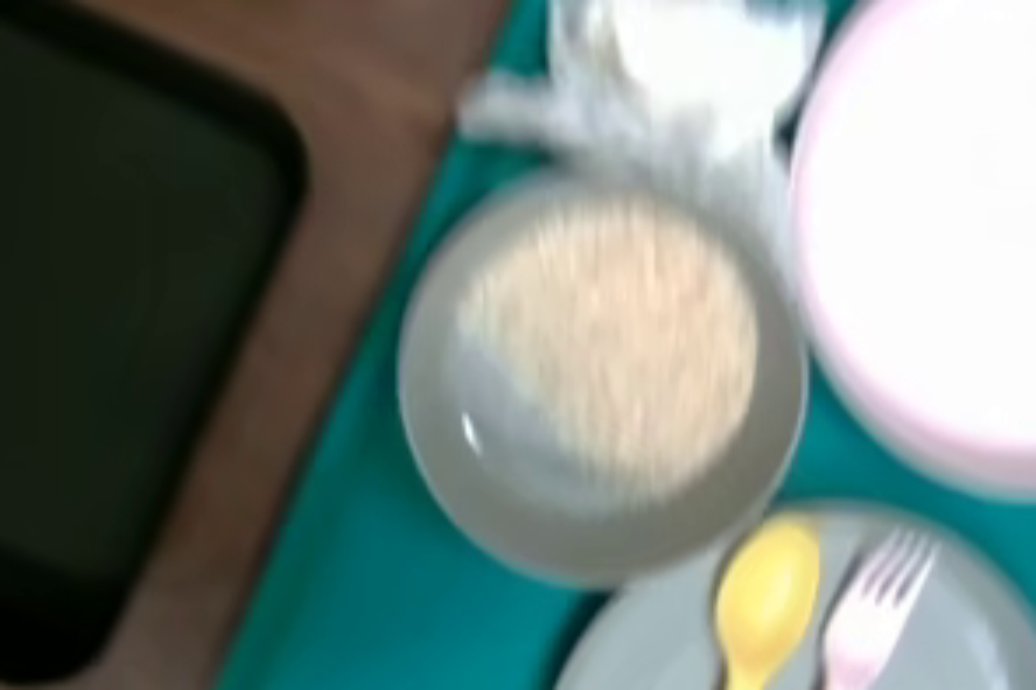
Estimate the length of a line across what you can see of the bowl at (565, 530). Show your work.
Actual size ≈ 12.4 cm
Edges: (400, 351), (800, 417)
Apparent size = √((800 − 400)² + (417 − 351)²) = 405 px
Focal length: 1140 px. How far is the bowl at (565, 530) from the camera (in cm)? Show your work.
Distance = focal length × actual size ÷ apparent size = 1140 × 12.4 ÷ 405 = 34.9 cm
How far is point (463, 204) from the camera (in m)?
0.361
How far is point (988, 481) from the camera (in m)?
0.386
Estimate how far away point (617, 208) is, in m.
0.342
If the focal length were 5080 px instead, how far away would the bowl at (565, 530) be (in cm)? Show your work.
Distance = focal length × actual size ÷ apparent size = 5080 × 12.4 ÷ 405 = 155.5 cm
